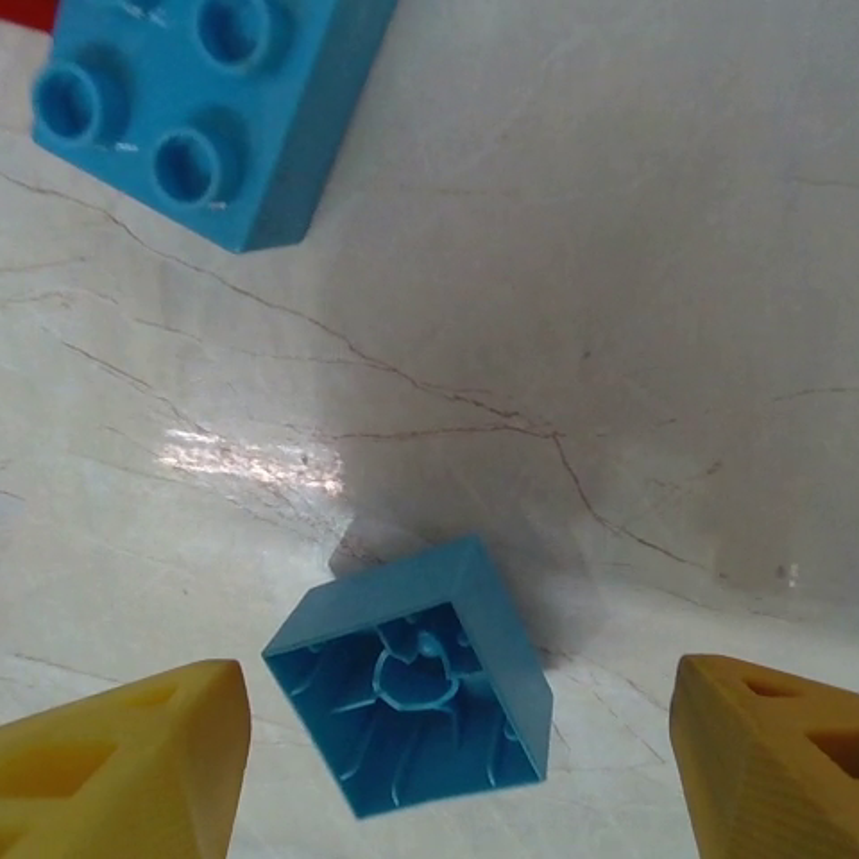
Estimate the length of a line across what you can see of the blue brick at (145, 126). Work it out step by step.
Physical size ≈ 3.8 cm
Opposite edges: (34, 126), (346, 126)
Apparent size = 346 − 34 = 312 px
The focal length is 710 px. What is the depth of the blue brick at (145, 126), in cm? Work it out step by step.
Distance from the camera = focal length × physical size / apparent size = 710 × 3.8 / 312 = 8.6 cm
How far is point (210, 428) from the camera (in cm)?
11.8
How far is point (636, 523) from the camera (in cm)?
10.8
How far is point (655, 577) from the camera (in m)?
0.111
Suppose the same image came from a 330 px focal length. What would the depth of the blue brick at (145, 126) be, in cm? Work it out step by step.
Distance from the camera = focal length × physical size / apparent size = 330 × 3.8 / 312 = 4.0 cm
